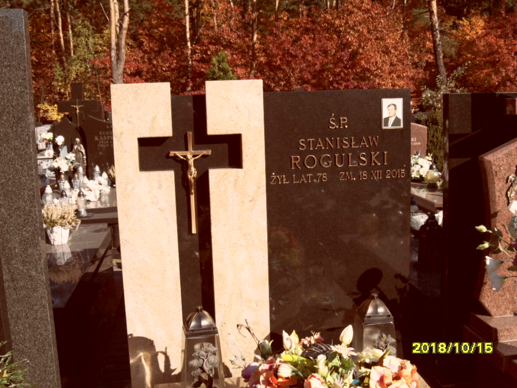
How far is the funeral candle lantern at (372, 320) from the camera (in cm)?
223.2
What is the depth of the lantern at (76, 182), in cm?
657.2
